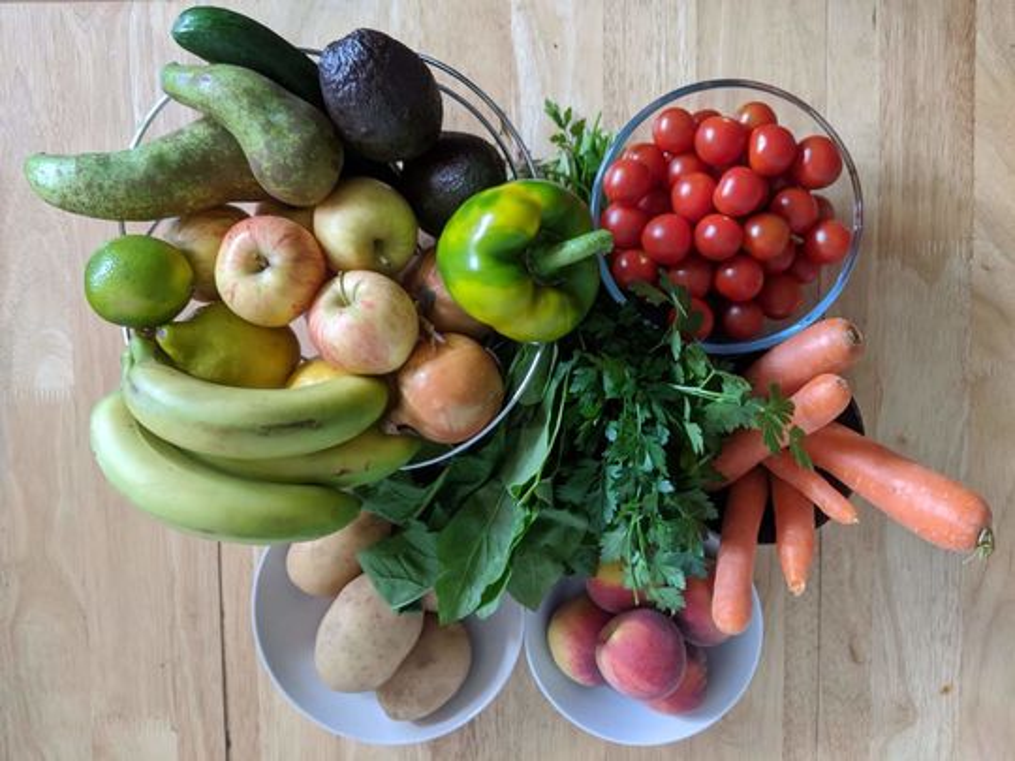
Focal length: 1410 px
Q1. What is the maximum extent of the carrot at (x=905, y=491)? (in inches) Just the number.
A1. 5.9

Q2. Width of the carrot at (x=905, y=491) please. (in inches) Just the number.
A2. 1.7

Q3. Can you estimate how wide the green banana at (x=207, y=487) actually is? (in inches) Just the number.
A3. 1.7

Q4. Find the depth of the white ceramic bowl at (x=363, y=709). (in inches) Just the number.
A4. 42.7

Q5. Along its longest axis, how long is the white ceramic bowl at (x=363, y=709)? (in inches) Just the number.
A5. 7.5

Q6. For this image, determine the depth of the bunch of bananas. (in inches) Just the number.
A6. 34.5

